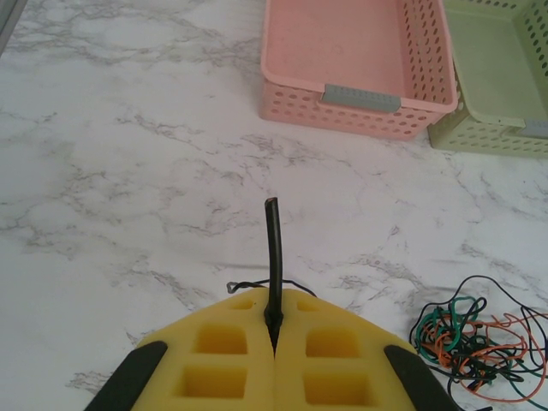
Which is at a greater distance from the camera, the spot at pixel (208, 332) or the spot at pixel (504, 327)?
spot at pixel (504, 327)

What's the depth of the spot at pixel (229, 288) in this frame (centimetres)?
32.2

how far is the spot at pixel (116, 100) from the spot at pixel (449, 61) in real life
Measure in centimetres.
37.7

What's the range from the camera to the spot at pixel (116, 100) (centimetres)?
38.0

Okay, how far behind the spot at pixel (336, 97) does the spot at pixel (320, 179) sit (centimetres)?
5.2

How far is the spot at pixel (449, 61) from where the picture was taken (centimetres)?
36.8

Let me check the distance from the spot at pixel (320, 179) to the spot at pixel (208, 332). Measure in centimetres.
32.3

